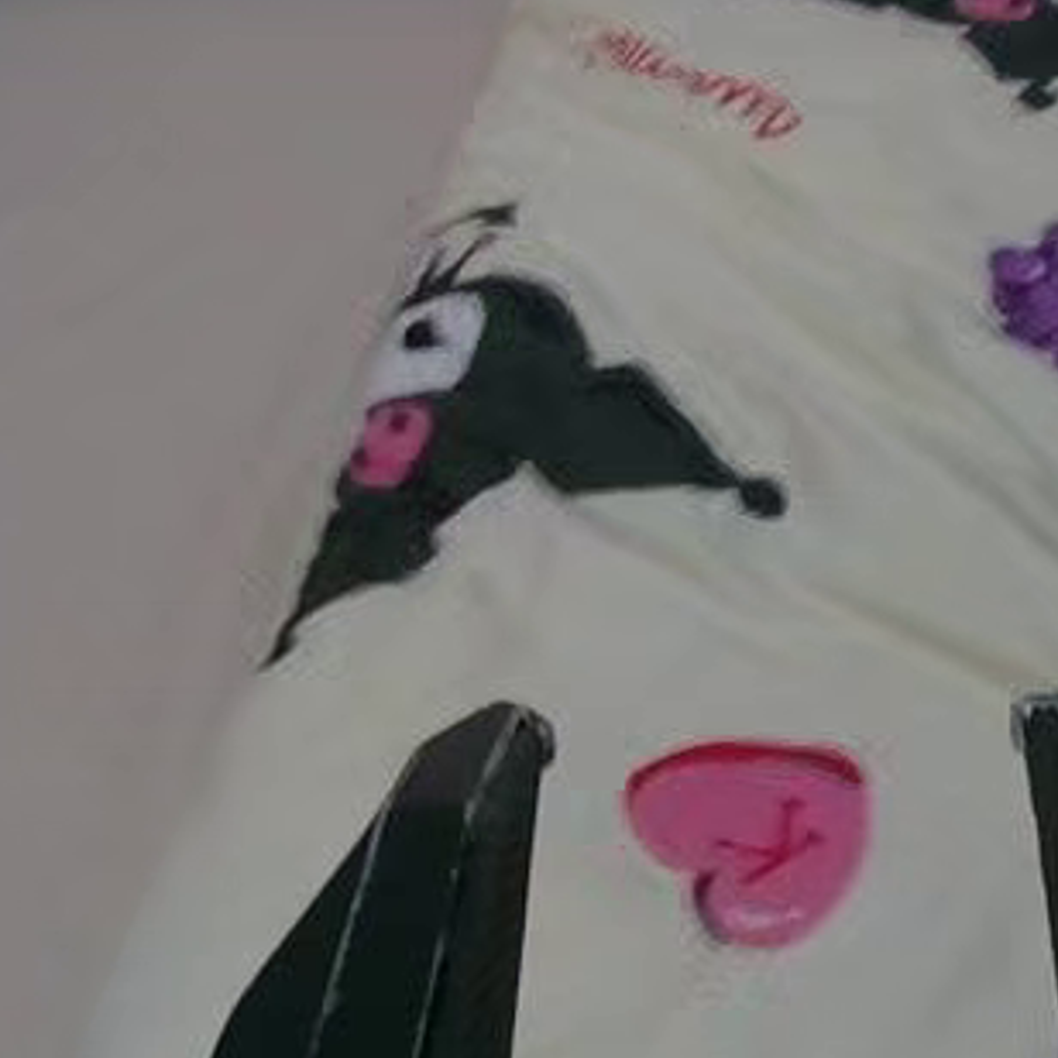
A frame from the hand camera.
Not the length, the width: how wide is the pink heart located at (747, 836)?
62 mm
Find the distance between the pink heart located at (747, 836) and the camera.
387 mm
